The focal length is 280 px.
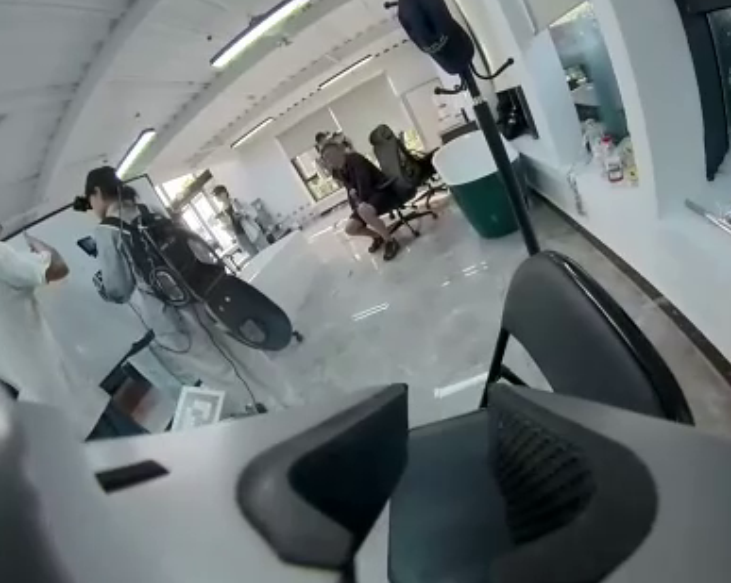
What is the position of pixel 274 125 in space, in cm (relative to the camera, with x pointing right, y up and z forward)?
(-161.9, 265.4, 432.4)

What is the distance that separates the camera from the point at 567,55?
41.25 inches

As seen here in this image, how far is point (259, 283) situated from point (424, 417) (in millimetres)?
2021

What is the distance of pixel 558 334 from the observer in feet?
0.949

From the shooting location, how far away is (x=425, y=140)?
4118mm

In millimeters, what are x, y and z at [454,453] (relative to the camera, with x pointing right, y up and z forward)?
(176, -363, 576)

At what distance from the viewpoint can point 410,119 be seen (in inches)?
156.35

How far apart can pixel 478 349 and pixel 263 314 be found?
1068 mm

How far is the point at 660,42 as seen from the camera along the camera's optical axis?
303 mm

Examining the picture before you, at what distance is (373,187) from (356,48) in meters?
2.837

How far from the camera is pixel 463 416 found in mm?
642

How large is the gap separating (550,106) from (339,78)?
12.765 feet

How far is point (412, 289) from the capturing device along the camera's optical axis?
2.067m

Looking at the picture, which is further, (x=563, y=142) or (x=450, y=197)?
(x=450, y=197)

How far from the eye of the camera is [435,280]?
78.41 inches

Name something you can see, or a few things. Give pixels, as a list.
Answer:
- seat [442,566]

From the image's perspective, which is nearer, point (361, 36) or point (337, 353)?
point (337, 353)

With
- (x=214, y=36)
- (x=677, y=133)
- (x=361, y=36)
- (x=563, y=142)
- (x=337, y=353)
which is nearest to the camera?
(x=677, y=133)
